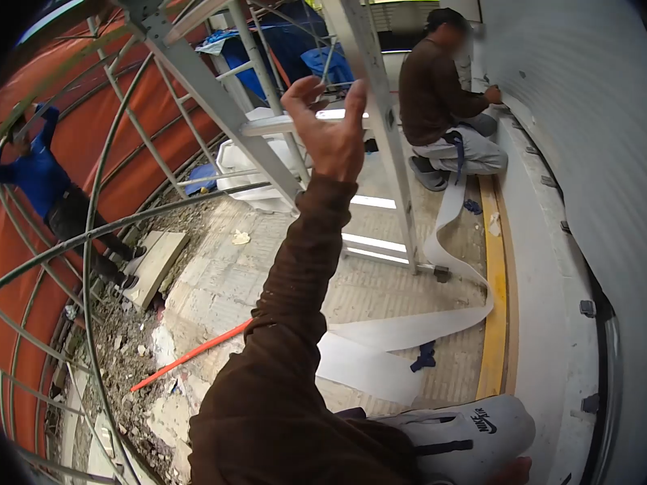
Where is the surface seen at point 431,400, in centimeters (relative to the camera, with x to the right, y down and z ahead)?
(34.8, 52.1, 64.1)

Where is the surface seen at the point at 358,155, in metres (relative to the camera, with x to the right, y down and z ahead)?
(0.038, -0.096, 0.260)

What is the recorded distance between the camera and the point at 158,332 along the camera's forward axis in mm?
1183

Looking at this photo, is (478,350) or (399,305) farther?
(399,305)

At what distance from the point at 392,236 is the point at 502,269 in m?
0.535

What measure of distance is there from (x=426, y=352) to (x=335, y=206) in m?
0.704

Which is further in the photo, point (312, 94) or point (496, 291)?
point (496, 291)

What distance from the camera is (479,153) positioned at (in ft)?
3.036

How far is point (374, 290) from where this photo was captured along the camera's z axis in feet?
3.258

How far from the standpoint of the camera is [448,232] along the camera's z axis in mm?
1070

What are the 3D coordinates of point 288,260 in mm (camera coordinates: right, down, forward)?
(-45, 23, 318)

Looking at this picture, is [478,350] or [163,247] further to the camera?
[163,247]

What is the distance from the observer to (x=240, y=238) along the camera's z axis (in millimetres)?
1434

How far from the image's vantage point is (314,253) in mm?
311

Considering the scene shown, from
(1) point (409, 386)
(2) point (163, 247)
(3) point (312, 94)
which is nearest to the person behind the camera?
(3) point (312, 94)

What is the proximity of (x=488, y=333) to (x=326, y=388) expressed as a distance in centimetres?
62.5

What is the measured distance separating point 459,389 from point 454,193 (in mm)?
992

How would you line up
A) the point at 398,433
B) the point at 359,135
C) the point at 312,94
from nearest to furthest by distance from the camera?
the point at 359,135, the point at 312,94, the point at 398,433

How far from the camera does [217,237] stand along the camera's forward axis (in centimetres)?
151.5

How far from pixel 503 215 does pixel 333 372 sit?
42.92 inches

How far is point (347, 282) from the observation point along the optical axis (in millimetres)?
1039

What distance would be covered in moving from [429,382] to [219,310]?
38.65 inches

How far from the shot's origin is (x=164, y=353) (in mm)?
1068
